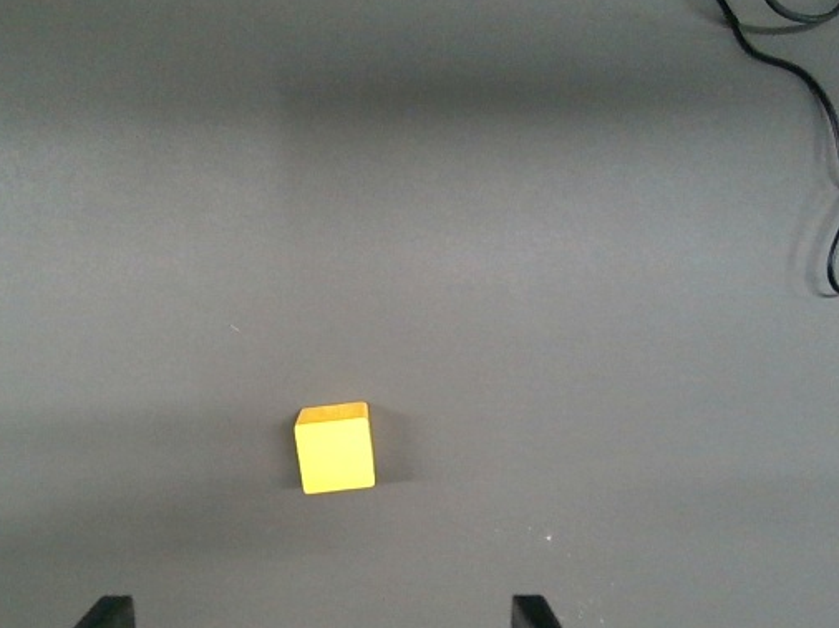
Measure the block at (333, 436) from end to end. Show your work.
Physical size ≈ 5.8 cm
Opposite edges: (330, 406), (339, 488)
Apparent size = sqrt((339 - 330)^2 + (488 - 406)^2) = 82 px
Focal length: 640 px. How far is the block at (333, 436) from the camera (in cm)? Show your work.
Distance from the camera = focal length * physical size / apparent size = 640 * 5.8 / 82 = 45.3 cm
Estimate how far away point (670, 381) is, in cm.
47.7
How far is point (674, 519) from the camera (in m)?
0.500
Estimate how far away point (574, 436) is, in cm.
48.6
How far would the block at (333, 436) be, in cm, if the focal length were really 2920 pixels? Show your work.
Distance from the camera = focal length * physical size / apparent size = 2920 * 5.8 / 82 = 206.5 cm
